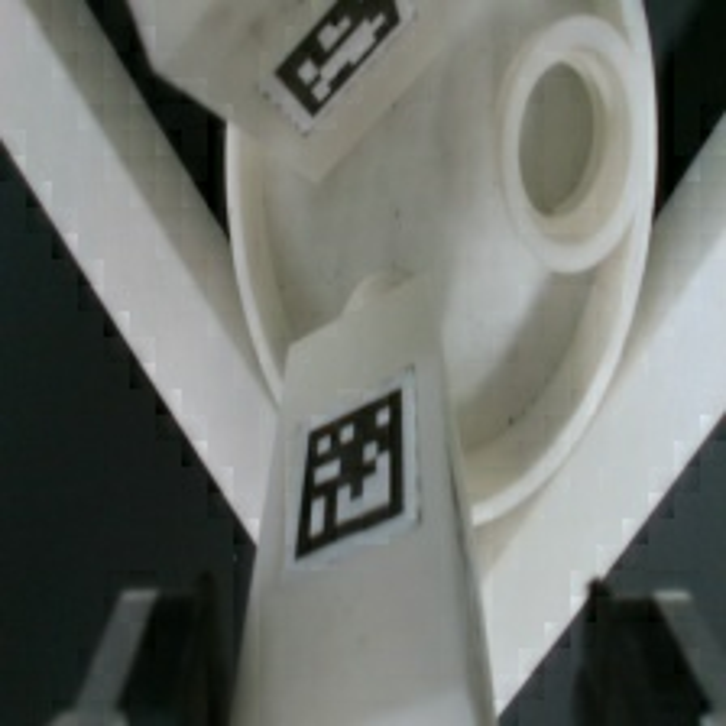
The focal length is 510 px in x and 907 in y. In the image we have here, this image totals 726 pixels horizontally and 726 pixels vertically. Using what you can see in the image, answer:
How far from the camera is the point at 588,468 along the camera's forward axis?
0.421 ft

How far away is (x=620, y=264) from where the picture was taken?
12.4 cm

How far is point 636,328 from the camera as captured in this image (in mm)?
129

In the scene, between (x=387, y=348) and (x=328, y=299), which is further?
(x=328, y=299)

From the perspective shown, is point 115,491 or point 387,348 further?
point 115,491

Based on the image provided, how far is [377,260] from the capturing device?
147mm

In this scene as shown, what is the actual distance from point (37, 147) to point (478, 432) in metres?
0.12

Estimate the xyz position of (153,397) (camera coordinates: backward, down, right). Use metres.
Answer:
(-0.168, 0.007, -0.070)

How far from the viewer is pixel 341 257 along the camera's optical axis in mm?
148

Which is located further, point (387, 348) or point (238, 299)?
point (238, 299)

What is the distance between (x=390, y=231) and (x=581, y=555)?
0.230ft

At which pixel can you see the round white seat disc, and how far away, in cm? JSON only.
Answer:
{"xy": [559, 309], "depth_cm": 14.2}

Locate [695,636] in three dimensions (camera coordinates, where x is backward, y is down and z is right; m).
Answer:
(-0.073, 0.023, 0.047)

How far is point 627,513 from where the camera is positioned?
0.424ft

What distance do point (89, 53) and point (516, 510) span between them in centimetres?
13.4

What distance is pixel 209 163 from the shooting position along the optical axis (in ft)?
0.51

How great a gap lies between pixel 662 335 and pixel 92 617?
186 millimetres

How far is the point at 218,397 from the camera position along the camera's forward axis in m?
0.14
